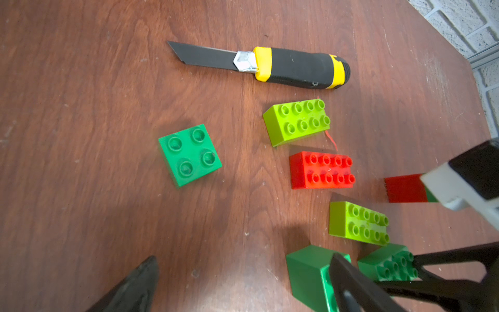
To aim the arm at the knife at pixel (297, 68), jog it 5.2 cm to the right and 8.6 cm up.
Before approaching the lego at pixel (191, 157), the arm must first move 3.6 cm to the left and 3.8 cm up.
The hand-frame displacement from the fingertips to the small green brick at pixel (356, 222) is 10.7 cm to the right, 3.9 cm down and 6.4 cm forward.
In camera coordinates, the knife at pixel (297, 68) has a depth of 17.9 cm.
